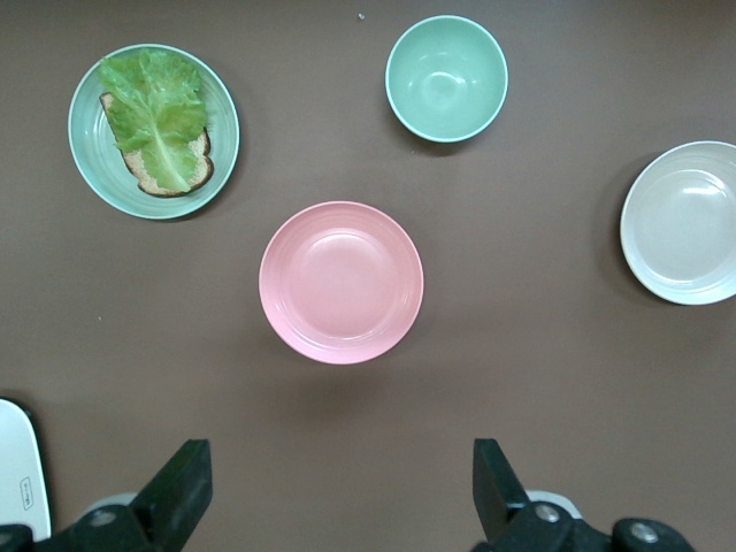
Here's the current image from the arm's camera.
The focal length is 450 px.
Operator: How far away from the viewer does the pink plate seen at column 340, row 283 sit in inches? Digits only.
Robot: 22.0
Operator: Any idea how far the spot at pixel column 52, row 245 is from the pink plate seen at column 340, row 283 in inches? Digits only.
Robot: 14.3
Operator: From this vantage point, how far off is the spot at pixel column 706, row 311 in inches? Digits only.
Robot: 22.1
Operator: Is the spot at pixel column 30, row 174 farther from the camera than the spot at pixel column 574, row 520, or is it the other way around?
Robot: spot at pixel column 30, row 174
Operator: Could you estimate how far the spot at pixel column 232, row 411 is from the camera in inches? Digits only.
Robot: 22.7
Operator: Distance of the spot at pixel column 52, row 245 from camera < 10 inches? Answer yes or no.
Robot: No.
